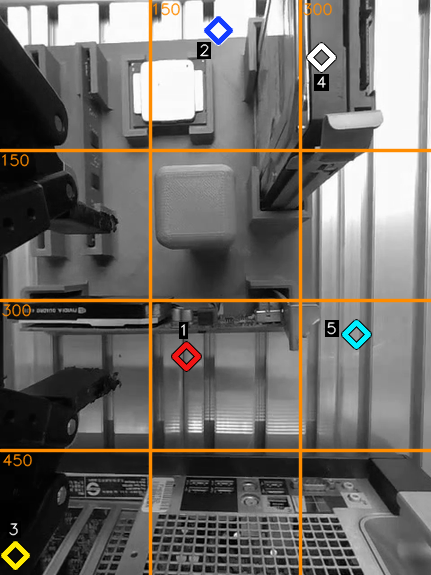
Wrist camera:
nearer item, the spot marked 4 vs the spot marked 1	the spot marked 4
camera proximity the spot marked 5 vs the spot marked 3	the spot marked 3
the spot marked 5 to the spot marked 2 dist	10.0 in
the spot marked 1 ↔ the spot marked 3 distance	7.7 in
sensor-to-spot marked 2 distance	10.5 in
